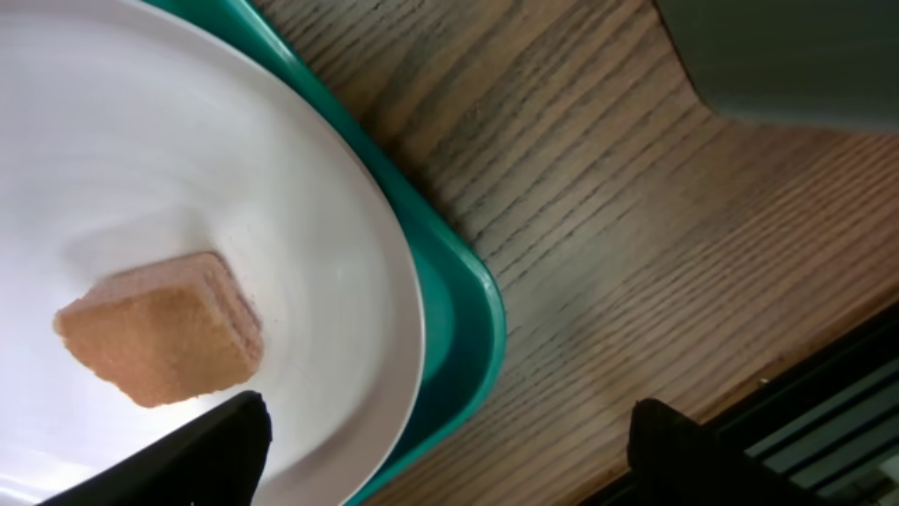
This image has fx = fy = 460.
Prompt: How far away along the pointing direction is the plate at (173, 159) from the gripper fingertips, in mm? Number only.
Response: 54

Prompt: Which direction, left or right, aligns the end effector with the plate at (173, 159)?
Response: left

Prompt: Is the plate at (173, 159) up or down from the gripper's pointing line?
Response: up

